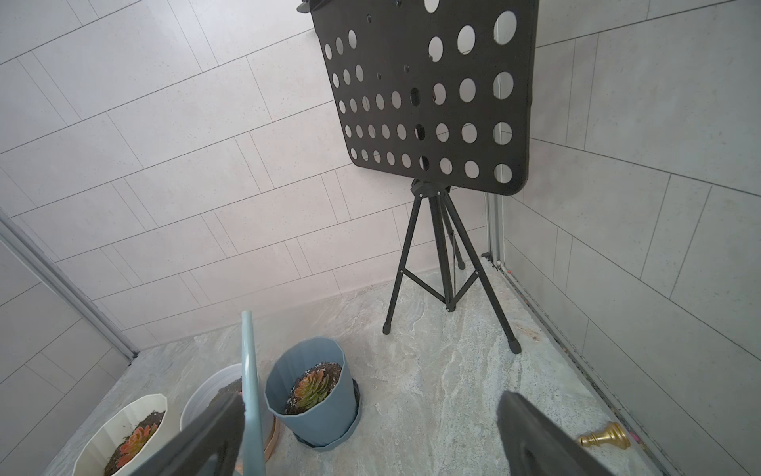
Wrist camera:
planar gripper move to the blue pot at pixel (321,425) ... 77mm to the left, 318mm down
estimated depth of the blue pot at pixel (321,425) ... 411mm
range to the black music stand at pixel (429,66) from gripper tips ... 364mm
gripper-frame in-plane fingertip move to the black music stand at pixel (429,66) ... 71mm to the right, 133mm up
